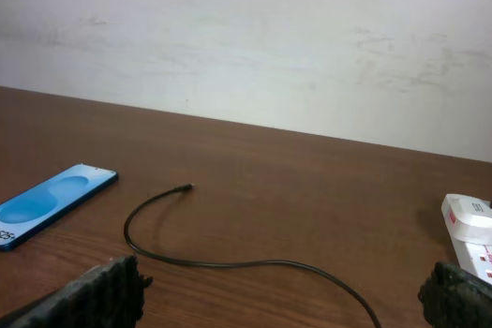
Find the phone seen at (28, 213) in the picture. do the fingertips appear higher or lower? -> Lower.
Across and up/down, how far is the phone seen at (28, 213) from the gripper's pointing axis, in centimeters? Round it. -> Left: 30 centimeters, then down: 13 centimeters.
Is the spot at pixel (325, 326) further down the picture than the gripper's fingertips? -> Yes.
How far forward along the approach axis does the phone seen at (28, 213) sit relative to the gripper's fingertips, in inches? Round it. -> About 9 inches.
